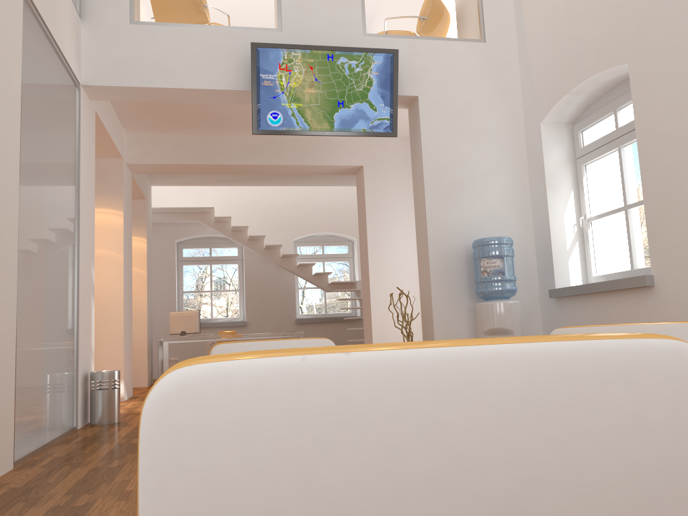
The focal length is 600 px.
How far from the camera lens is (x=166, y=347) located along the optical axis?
9.05m

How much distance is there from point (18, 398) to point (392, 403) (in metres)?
3.46

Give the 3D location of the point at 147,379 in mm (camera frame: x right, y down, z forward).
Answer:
(-3070, 1905, 9307)

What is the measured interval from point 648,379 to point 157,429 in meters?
0.75

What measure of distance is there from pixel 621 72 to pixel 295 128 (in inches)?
112

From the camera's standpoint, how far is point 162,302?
37.3 feet

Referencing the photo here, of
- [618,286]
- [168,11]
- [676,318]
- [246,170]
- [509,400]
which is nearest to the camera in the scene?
[509,400]

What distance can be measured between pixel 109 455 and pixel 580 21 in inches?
197

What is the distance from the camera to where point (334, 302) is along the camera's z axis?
46.3 feet

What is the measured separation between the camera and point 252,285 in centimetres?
1172

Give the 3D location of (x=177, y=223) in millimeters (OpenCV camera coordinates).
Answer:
(-3237, -674, 11600)

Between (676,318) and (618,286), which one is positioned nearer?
(676,318)

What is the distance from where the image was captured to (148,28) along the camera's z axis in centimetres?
550

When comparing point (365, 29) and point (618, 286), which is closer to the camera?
point (618, 286)

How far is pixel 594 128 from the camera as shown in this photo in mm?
5924

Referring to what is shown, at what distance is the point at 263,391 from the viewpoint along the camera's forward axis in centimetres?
86

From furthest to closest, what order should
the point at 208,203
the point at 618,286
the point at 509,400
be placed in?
1. the point at 208,203
2. the point at 618,286
3. the point at 509,400

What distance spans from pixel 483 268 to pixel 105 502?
12.5 feet

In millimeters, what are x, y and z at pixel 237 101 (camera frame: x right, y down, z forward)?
(-1045, -1539, 5844)

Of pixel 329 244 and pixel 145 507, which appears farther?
pixel 329 244

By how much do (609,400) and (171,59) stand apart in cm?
540

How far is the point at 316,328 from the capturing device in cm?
1185

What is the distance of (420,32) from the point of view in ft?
19.9
